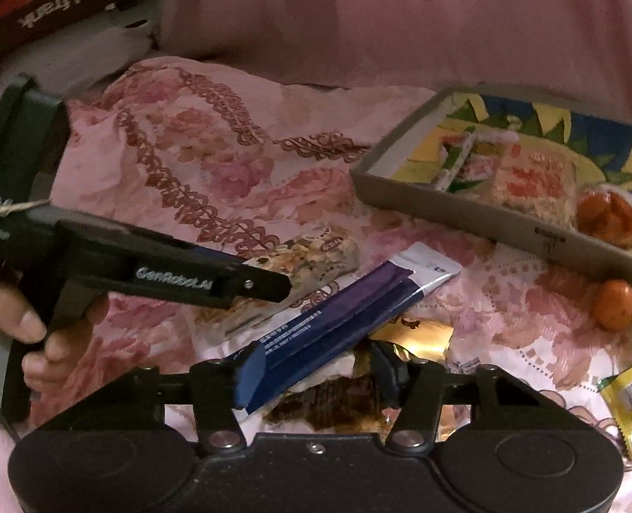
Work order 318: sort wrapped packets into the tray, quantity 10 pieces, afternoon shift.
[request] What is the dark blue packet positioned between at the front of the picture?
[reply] The dark blue packet is between the two jaws of the black gripper.
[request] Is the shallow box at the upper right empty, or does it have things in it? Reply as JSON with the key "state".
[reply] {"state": "has things in it"}
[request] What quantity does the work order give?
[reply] The work order gives a quantity of 10 pieces.
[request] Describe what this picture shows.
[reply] A black gripper reaches towards a pile of wrapped packets on a pink floral cloth, with a shallow tray of items behind and a hand holding a black device at the left.
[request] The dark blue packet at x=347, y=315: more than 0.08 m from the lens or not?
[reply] yes
